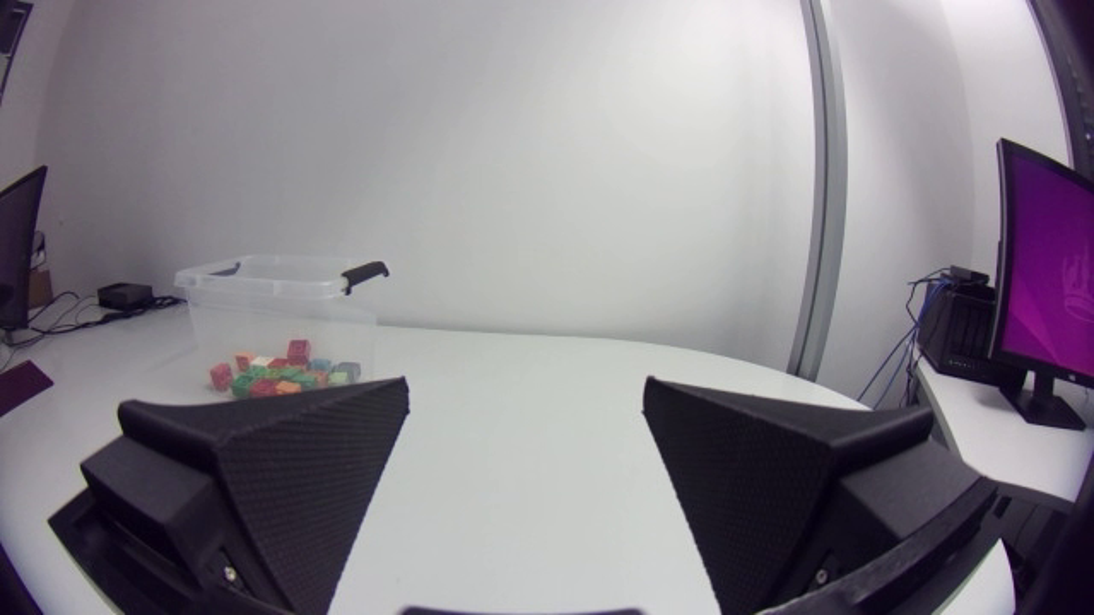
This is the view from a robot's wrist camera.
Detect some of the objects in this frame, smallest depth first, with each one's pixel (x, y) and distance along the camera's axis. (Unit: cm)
1. clear plastic bin: [264, 325]; 36.9 cm
2. colored toy block: [298, 351]; 37.7 cm
3. colored toy block: [262, 388]; 39.7 cm
4. colored toy block: [221, 376]; 39.8 cm

